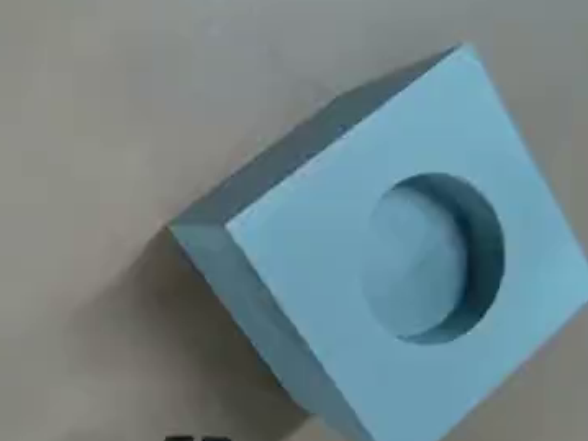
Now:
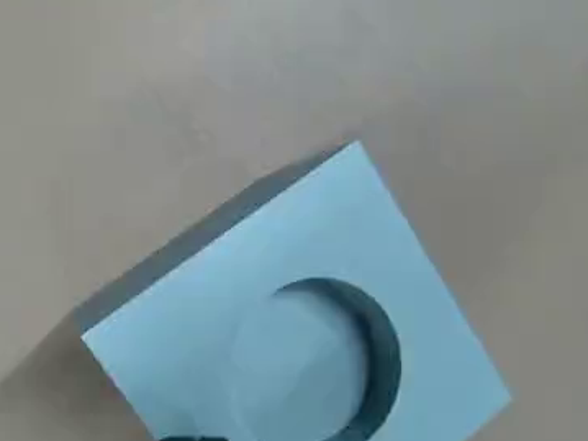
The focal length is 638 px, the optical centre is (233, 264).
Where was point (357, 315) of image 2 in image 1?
[458, 212]
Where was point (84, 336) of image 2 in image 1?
[226, 228]
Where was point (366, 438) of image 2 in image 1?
[474, 323]
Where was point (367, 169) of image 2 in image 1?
[478, 69]
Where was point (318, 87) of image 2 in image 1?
[395, 2]
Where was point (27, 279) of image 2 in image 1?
[127, 192]
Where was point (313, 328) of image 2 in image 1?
[419, 225]
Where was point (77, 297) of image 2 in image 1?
[174, 209]
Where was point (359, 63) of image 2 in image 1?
out of view
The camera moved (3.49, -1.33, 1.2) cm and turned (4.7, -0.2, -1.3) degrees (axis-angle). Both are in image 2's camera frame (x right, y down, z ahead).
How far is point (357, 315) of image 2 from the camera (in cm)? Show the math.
Match in image 1: (458, 212)
Lens distortion: small
Corrected for the turn = (458, 212) rotated by (-4.7, 0.2, 1.3) degrees = (460, 270)
Shift in x = 460 - 357 = 103 px
Pixels from centre = 460 - 233 = 227 px
Depth = (focal length * move right - pixels from centre * move ahead) / shift = (638 * 3.49 - 227 * 1.2) / 103 = (2226.62 - 272.4) / 103 = 1954.22 / 103 = 19.0 cm
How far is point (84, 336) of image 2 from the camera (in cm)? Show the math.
Match in image 1: (226, 228)
Lens distortion: small
Corrected for the turn = (226, 228) rotated by (-4.7, 0.2, 1.3) degrees = (228, 280)
Shift in x = 228 - 84 = 144 px
Pixels from centre = 228 - 233 = -5 px
Depth = (focal length * move right - pixels from centre * move ahead) / shift = (638 * 3.49 - (-5) * 1.2) / 144 = (2226.62 - (-6)) / 144 = 2232.62 / 144 = 15.5 cm
